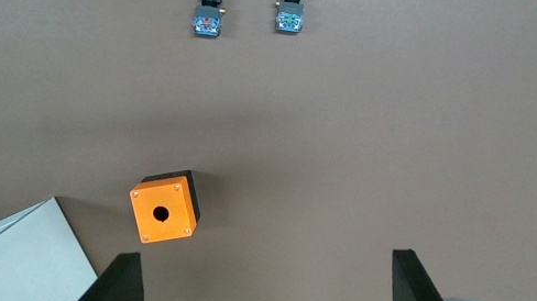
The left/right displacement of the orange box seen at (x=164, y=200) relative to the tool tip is 16.2 cm left.
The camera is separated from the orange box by 57.5 cm.
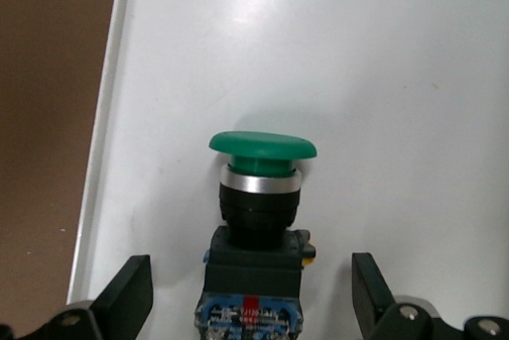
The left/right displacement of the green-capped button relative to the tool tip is 0.4 cm right.
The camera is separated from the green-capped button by 12.5 cm.
